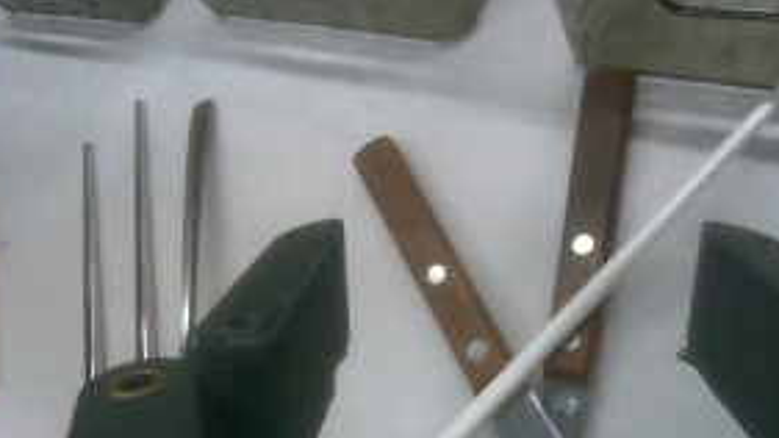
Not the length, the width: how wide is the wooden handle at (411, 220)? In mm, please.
15
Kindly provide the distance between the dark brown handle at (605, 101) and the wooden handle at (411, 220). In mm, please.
71
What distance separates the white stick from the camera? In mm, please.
158
